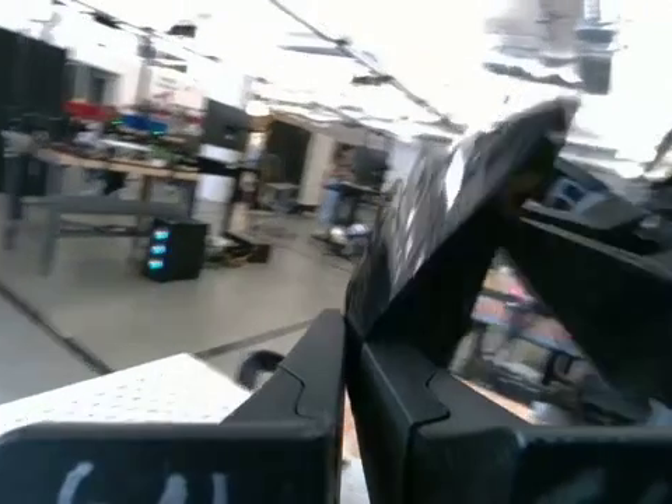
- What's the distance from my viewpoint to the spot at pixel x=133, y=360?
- 8.0 ft
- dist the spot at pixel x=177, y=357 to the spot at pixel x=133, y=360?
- 7.7 ft
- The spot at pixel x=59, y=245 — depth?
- 12.9 ft
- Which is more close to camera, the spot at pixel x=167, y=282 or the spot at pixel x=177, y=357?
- The spot at pixel x=177, y=357
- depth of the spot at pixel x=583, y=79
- 14.5 ft
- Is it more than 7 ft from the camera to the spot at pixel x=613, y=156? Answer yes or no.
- Yes
